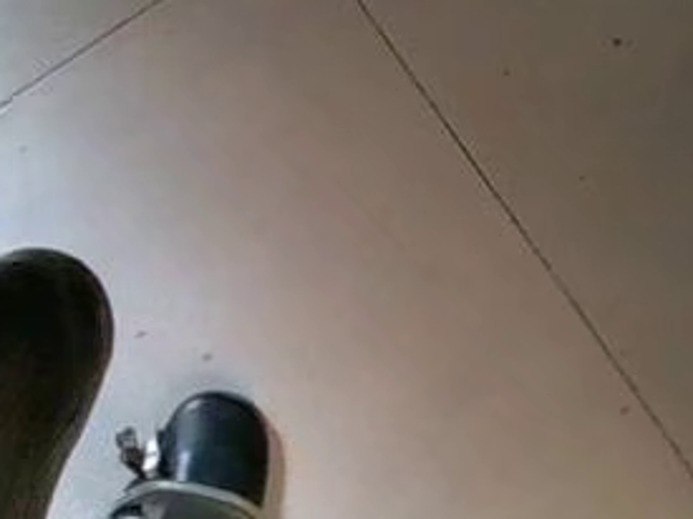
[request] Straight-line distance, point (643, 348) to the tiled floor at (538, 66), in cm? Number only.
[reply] 19.6
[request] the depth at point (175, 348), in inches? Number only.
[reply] 25.0
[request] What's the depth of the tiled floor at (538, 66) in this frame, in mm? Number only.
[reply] 653
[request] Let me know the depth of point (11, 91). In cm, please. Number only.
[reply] 62.1
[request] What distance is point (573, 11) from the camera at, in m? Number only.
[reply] 0.655
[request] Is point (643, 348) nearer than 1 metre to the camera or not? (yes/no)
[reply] Yes
